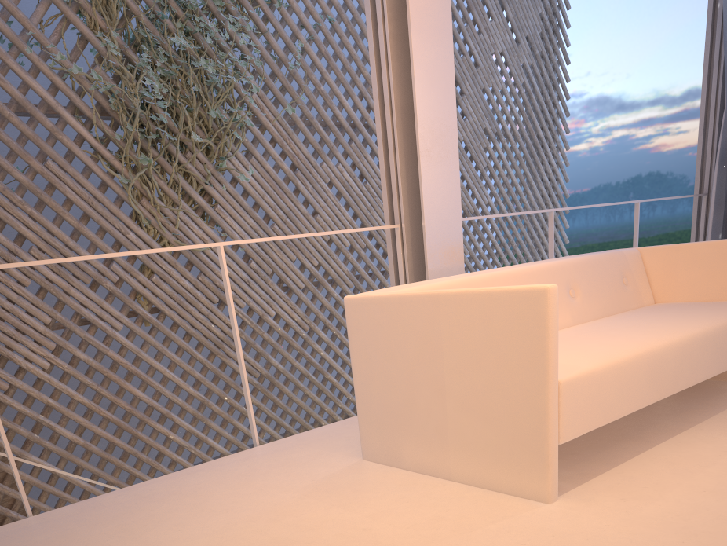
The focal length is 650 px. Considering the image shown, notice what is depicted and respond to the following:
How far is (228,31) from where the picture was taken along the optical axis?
11.4ft

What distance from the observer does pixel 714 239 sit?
3027 millimetres

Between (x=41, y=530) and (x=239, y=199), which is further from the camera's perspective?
(x=239, y=199)

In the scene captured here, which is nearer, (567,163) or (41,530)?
(41,530)

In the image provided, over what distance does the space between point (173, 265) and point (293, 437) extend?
5.42 feet

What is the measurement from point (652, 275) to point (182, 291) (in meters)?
2.03

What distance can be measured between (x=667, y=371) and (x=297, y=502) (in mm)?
752

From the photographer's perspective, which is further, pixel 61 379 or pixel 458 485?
pixel 61 379

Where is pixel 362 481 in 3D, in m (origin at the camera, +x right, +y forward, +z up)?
(0.00, 1.25, -0.40)

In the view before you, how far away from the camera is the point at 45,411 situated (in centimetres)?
265

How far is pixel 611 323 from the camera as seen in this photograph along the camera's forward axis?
4.96 feet

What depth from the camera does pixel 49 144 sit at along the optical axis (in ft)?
9.37

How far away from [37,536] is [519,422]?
92 centimetres

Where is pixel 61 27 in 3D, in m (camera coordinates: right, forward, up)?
(-1.15, 2.97, 0.86)

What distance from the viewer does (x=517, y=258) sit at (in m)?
5.34

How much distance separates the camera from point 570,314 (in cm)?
164

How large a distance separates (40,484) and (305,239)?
184cm

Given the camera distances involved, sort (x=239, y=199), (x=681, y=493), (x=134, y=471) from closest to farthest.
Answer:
1. (x=681, y=493)
2. (x=134, y=471)
3. (x=239, y=199)

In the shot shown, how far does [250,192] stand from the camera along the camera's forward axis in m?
3.47

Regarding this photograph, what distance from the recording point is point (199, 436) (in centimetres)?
309

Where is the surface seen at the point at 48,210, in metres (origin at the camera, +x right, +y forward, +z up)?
(-1.84, 4.16, 0.33)

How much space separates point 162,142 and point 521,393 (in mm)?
2437

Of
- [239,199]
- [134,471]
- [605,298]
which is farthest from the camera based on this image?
[239,199]
